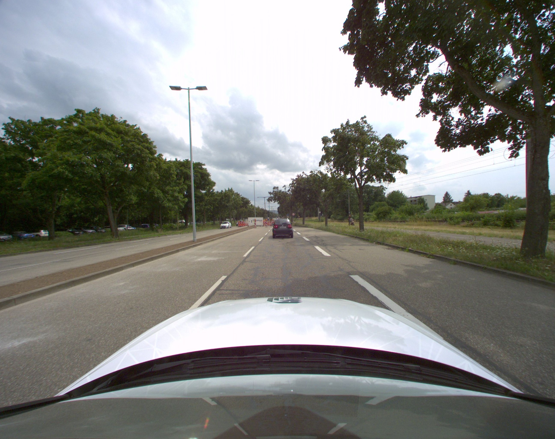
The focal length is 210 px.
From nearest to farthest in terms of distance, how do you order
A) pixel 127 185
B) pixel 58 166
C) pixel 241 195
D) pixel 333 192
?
pixel 58 166 < pixel 127 185 < pixel 333 192 < pixel 241 195

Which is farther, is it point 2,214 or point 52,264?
point 2,214

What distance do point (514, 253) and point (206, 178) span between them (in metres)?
44.5

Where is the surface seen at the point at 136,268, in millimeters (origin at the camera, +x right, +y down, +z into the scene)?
(-4753, 1615, 6828)

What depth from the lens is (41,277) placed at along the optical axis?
5.48m

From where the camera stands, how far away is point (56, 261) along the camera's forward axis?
9.21 m

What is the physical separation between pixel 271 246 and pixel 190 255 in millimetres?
4163

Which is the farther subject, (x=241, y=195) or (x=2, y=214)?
(x=241, y=195)

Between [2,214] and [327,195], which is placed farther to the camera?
[2,214]

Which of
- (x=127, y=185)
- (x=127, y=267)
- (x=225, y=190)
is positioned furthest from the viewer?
(x=225, y=190)

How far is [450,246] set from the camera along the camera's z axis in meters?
8.40

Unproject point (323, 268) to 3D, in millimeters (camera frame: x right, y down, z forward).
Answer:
(1287, 1499, 6350)

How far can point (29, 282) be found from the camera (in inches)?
198

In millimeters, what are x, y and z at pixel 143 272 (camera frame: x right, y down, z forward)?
(-4160, 1603, 6274)

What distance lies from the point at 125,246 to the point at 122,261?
921 cm

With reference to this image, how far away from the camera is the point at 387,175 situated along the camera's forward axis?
14.4 metres

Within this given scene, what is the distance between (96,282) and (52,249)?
15.3 m

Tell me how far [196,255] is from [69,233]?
144ft

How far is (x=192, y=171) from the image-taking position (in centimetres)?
1370

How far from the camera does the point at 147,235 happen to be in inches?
987

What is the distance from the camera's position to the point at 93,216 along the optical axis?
4484cm

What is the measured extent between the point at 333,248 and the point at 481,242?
20.6 ft

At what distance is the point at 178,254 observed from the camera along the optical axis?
936 cm
